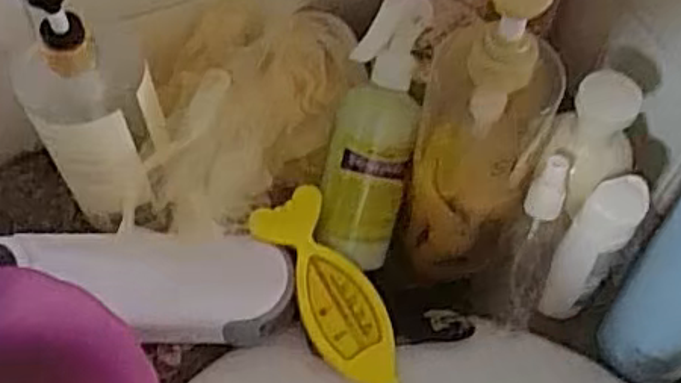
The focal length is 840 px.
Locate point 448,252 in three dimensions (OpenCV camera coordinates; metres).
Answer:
(0.073, 0.041, 0.571)

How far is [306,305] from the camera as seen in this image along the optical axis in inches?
22.04

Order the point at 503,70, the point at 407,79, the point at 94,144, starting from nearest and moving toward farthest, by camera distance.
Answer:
the point at 503,70 < the point at 94,144 < the point at 407,79

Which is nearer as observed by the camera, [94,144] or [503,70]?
[503,70]

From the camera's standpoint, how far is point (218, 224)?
556 mm

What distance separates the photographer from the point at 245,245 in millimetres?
556

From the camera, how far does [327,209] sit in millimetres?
562

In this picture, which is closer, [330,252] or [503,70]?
[503,70]

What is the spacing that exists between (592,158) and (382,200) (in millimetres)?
138

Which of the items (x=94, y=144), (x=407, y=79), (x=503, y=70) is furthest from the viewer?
(x=407, y=79)

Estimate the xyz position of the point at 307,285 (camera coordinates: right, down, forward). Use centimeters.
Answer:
(-2.2, 6.3, 56.2)

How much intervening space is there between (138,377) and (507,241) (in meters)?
0.24

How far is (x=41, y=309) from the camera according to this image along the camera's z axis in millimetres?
514

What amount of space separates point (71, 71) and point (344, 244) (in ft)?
0.67

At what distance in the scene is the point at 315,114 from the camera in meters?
0.58

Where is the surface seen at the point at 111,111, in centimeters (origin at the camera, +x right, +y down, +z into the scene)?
(-13.6, -4.8, 49.9)

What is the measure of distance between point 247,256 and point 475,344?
16.5 cm

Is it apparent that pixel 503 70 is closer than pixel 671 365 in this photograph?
Yes

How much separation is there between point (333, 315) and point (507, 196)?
13.9 cm

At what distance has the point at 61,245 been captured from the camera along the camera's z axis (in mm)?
573

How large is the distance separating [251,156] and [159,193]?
63 mm

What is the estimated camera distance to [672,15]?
563mm

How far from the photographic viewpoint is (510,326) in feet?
1.91
